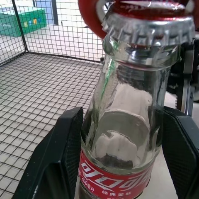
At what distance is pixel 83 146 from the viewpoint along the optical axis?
0.097 meters

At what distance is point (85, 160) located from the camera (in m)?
0.094

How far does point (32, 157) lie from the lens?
6.4 centimetres

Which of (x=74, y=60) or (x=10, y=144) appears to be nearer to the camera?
(x=10, y=144)

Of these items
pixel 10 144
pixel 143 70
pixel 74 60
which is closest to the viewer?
pixel 143 70

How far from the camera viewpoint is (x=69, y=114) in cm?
9.1

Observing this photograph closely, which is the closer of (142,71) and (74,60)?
(142,71)

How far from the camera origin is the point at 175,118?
0.079 m

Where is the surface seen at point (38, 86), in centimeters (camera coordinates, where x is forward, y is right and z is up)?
(33.1, -12.2, 2.7)

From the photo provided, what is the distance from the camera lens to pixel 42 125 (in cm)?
24.5

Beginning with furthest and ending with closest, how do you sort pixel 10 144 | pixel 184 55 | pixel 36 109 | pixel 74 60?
1. pixel 74 60
2. pixel 36 109
3. pixel 10 144
4. pixel 184 55

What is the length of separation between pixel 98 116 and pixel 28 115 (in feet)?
0.684

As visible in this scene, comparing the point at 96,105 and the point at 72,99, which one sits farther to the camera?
the point at 72,99

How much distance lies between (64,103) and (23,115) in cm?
6.8

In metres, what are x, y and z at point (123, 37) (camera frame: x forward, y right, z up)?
(0.061, 0.009, 0.023)

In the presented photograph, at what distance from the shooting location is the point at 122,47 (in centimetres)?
6.5

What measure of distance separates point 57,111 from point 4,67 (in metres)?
0.214

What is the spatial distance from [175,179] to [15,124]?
0.232m

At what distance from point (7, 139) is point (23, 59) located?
269 mm

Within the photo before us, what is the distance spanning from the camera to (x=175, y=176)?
0.077 meters

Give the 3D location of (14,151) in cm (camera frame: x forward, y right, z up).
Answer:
(20.7, -10.7, -6.6)

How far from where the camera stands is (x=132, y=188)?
92 mm
